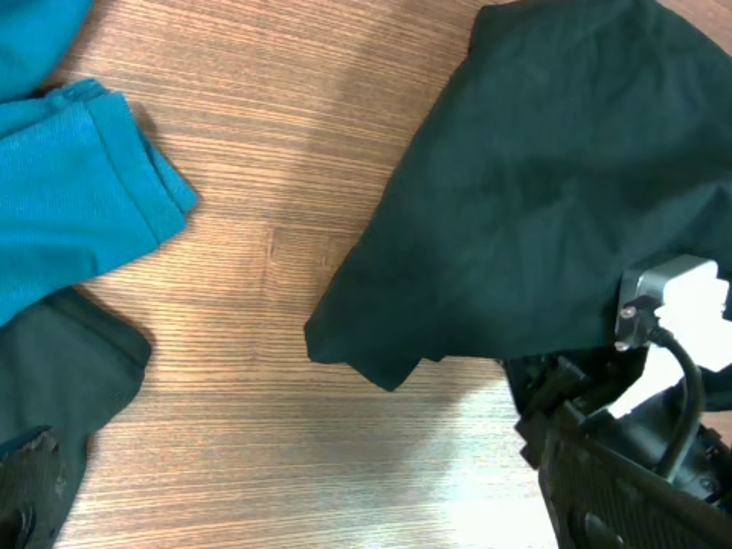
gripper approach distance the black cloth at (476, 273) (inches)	6.2
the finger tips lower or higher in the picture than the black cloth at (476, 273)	lower
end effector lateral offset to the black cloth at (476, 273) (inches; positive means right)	3.4
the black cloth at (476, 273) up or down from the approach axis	down
